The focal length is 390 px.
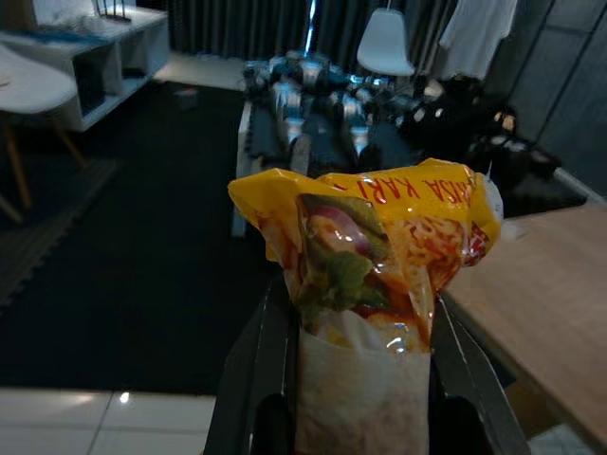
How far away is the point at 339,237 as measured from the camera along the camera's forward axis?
6.5cm

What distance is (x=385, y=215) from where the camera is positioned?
6.9 centimetres

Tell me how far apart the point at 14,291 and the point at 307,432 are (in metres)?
1.279

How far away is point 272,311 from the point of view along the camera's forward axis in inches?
2.82

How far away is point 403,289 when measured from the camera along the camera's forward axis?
6.5cm

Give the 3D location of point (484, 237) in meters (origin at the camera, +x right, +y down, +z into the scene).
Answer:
(0.040, 0.003, 0.086)

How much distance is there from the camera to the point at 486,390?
2.40 inches

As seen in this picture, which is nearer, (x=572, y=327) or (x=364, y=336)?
(x=364, y=336)

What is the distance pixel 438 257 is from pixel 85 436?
3.333ft

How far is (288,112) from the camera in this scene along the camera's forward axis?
1208 mm

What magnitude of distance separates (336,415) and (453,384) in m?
0.020

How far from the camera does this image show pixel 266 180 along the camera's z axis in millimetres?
75

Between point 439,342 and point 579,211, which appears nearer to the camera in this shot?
point 439,342

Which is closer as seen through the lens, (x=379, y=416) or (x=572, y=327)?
(x=379, y=416)

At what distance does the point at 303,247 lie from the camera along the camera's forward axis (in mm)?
69

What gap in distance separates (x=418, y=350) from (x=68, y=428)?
102.9cm

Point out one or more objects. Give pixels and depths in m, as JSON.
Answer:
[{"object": "wooden table", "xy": [556, 304], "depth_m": 0.556}]

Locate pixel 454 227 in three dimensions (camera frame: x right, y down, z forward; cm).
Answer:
(2.8, 0.0, 7.2)
